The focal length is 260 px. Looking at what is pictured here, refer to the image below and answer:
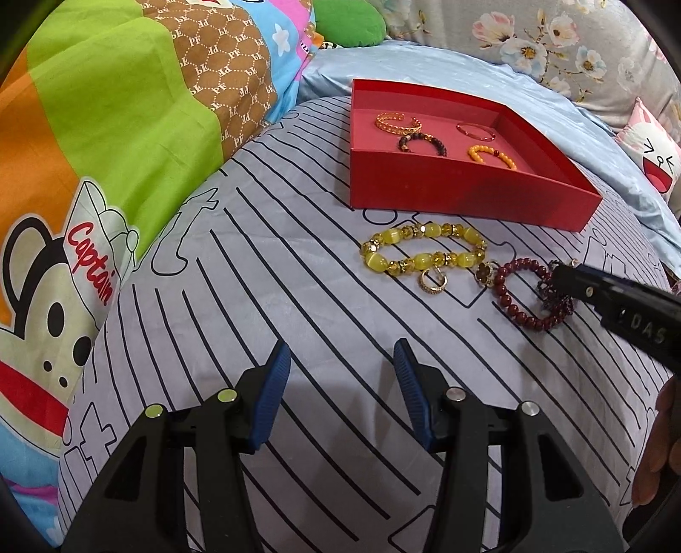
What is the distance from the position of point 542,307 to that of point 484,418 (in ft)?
0.42

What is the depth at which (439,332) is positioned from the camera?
135 mm

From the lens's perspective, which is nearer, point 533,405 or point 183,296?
point 533,405

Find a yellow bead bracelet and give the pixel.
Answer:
(423, 249)

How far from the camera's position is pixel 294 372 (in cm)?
12.4

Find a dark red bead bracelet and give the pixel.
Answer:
[521, 293]

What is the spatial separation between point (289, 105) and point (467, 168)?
33.8cm

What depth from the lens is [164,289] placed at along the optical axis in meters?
0.15

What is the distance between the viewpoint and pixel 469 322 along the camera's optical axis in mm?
138

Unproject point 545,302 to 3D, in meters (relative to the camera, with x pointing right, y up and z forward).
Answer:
(0.144, -0.018, 0.143)

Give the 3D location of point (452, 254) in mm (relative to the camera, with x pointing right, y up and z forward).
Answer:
(73, 15, 160)

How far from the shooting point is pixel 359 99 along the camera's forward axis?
30.8cm

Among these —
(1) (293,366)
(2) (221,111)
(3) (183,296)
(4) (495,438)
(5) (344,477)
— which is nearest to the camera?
(4) (495,438)

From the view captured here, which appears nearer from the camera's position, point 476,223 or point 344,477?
point 344,477

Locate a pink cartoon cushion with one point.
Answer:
(656, 149)

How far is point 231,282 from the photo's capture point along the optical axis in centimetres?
15.2

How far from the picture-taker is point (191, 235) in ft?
0.57

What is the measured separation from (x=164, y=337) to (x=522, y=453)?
17.7cm

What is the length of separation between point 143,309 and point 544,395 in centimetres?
26.0

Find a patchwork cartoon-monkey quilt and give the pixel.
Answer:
(106,149)

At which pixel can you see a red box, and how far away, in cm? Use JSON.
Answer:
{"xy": [468, 199], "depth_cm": 17.2}

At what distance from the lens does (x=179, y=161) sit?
19.1cm
